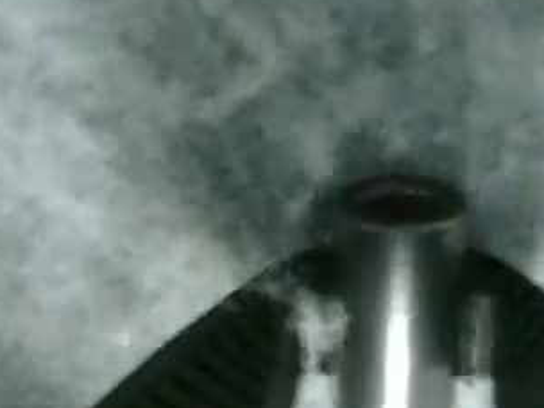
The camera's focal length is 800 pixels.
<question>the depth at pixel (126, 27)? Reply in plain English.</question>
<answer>The range from the camera to pixel (126, 27) is 11.4 cm.</answer>
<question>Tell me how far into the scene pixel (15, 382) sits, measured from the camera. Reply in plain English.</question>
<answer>From the viewpoint of this photo, pixel (15, 382) is 13.9 cm away.</answer>
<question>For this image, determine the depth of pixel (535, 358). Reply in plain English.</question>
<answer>The camera depth at pixel (535, 358) is 10.0 cm.</answer>
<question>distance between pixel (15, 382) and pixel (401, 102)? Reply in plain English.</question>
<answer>The straight-line distance between pixel (15, 382) and pixel (401, 102) is 7.6 cm.</answer>
